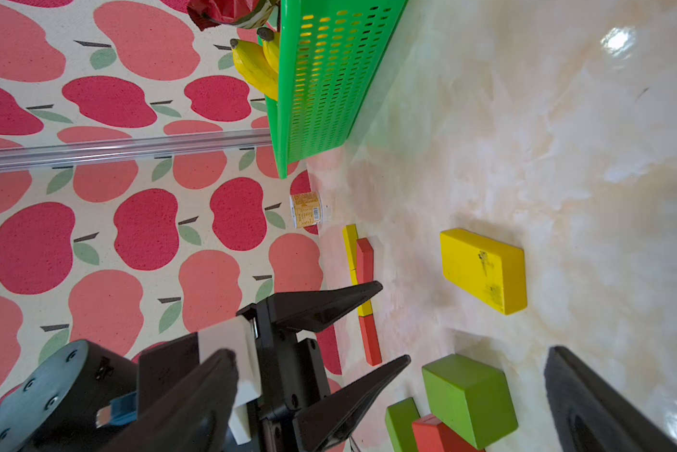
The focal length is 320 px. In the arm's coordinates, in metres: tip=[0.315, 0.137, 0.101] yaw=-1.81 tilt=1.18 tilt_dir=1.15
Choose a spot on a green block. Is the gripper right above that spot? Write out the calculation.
Green block: at (466, 387)
Where the gripper would land: (607, 292)
Offset right in the picture ≈ -0.049 m
Offset up in the picture ≈ -0.084 m
Picture right, in the arm's axes = (cos(yaw), sin(yaw)) = (cos(-1.81), sin(-1.81)) = (-0.237, -0.972)
Picture up, in the arm's axes = (-sin(yaw), cos(yaw)) = (0.972, -0.237)
Move = offset right × picture right + offset up × picture up = -0.049 × (-0.237, -0.972) + (-0.084) × (0.972, -0.237) = (-0.070, 0.068) m
Target = tip + move = (0.315, 0.137) + (-0.070, 0.068) = (0.245, 0.205) m
Distance to move = √((-0.070)² + 0.068²) = 0.098 m
Lined up (within 0.02 m)? 0.098 ≥ 0.02, so no
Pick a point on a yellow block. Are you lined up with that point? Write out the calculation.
Yellow block: at (482, 264)
Where the gripper would land: (607, 292)
Offset right in the picture ≈ -0.056 m
Offset up in the picture ≈ -0.015 m, ignoring height (the point only appears above the landing spot because of the viewpoint)
Picture right, in the arm's axes = (cos(yaw), sin(yaw)) = (cos(-1.81), sin(-1.81)) = (-0.237, -0.972)
Picture up, in the arm's axes = (-sin(yaw), cos(yaw)) = (0.972, -0.237)
Move = offset right × picture right + offset up × picture up = -0.056 × (-0.237, -0.972) + (-0.015) × (0.972, -0.237) = (-0.001, 0.058) m
Target = tip + move = (0.315, 0.137) + (-0.001, 0.058) = (0.314, 0.195) m
Distance to move = √((-0.001)² + 0.058²) = 0.058 m
Lined up (within 0.02 m)? 0.058 ≥ 0.02, so no
